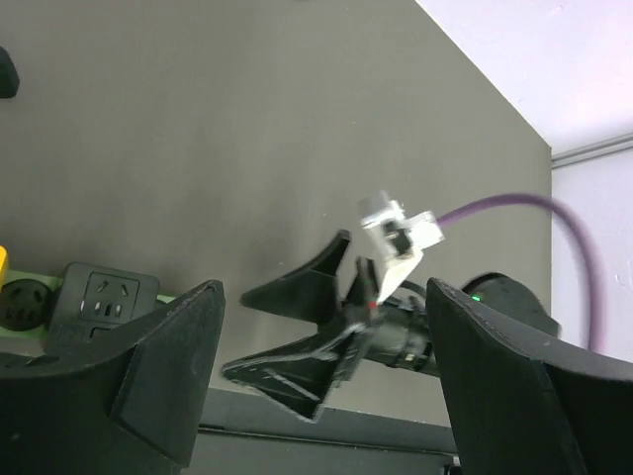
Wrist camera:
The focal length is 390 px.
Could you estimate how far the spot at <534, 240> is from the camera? It's roughly 33.7 in from the lens.
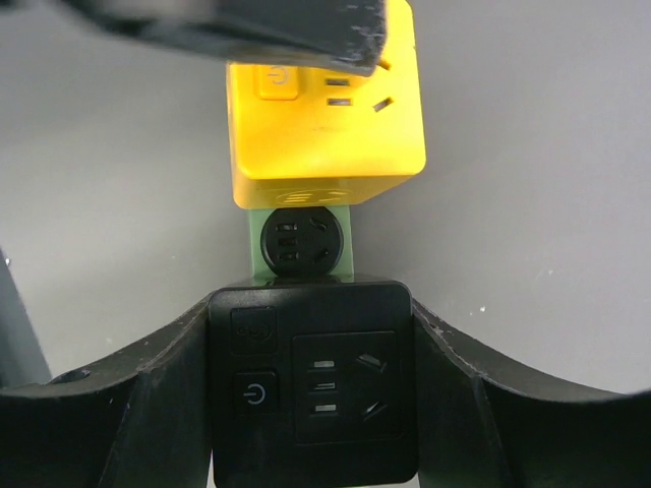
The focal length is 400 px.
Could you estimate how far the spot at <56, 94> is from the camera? It's roughly 7.9 in from the lens.
